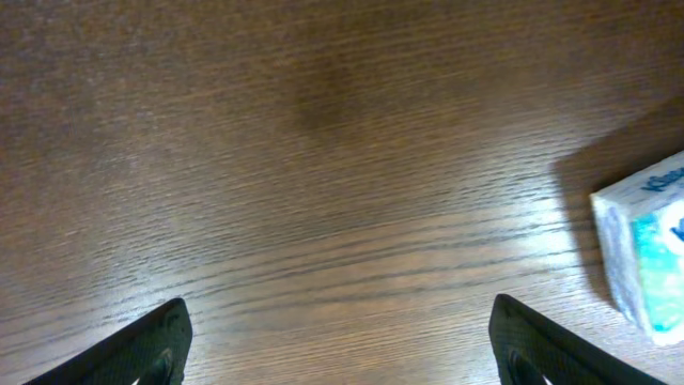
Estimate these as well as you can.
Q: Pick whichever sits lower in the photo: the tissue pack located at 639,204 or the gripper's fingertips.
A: the gripper's fingertips
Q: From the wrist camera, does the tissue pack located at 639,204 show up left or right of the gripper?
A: right
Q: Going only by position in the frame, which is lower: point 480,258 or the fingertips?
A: the fingertips
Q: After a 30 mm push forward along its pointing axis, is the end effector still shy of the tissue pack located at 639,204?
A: yes
